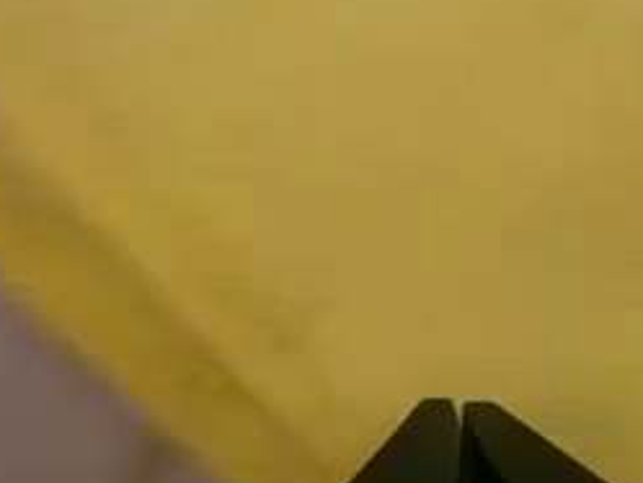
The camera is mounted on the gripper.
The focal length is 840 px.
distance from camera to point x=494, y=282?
10.7 cm

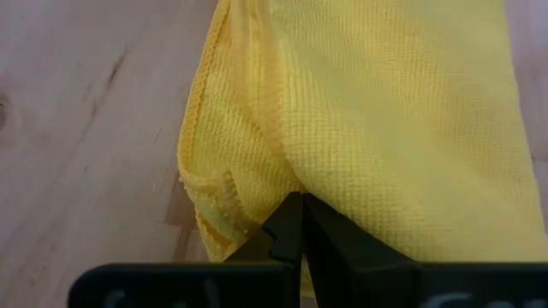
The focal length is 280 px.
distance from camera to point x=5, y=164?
8.2 cm

